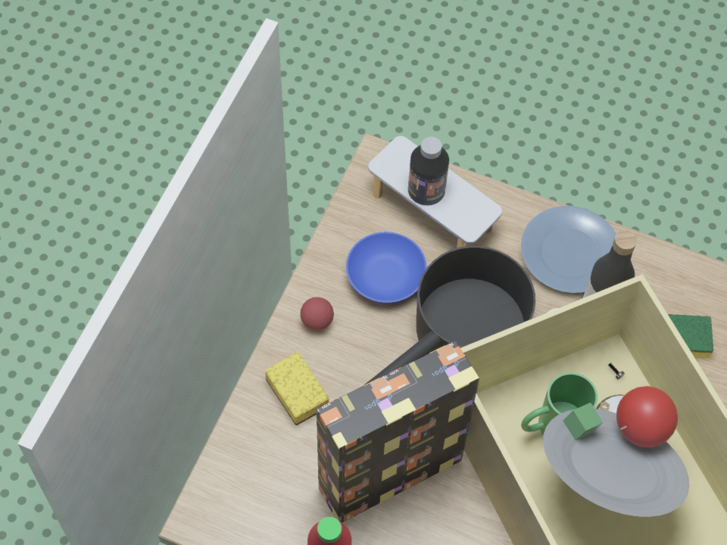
estimated depth of the pot at (467, 300) = 2.11 m
straight-line distance the plate at (616, 468) to the pot at (467, 300) = 0.38 m
depth to the bowl at (385, 266) = 2.14 m
the plate at (616, 468) z distance from camera = 1.85 m
